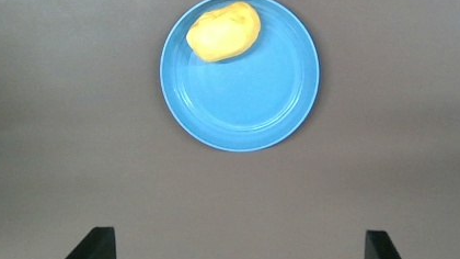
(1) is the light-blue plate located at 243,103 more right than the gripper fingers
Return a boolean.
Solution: False
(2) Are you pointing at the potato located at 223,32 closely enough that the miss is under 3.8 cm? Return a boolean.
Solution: False
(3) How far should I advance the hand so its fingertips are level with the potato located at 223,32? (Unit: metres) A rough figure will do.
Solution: 0.35 m.
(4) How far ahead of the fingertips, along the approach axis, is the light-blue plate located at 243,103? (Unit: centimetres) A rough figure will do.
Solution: 39 cm.
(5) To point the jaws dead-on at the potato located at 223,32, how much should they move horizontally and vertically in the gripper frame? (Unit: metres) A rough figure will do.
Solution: 0.04 m to the left; 0.08 m up.
